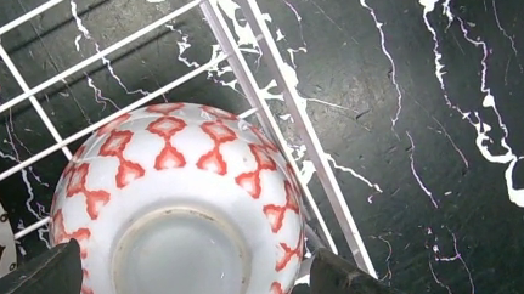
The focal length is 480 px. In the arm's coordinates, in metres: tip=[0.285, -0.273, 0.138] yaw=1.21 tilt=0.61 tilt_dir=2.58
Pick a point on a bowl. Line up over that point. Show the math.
Bowl: pixel (176, 202)
Going straight down, the gripper lands at: (188, 237)
Error right in the picture ≈ -0.003 m
Error up in the picture ≈ 0.012 m
Picture right, in the arm's axes = (cos(yaw), sin(yaw)) = (cos(1.21), sin(1.21)) = (0.353, 0.936)
Picture up, in the arm's axes = (-sin(yaw), cos(yaw)) = (-0.936, 0.353)
Move = error right × picture right + error up × picture up = -0.003 × (0.353, 0.936) + 0.012 × (-0.936, 0.353) = (-0.012, 0.001) m
New position = tip + move = (0.285, -0.273) + (-0.012, 0.001) = (0.273, -0.272) m
Length of the move = √((-0.012)² + 0.001²) = 0.012 m
Already lined up (within 0.02 m)? 0.012 < 0.02, so yes
